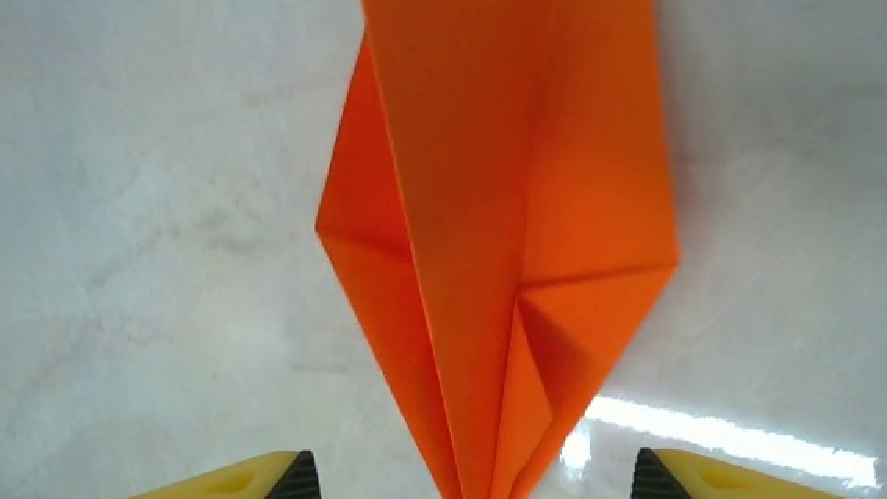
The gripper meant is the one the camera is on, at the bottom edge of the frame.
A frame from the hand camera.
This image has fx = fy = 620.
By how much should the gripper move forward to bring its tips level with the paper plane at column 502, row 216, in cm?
8.3 centimeters.

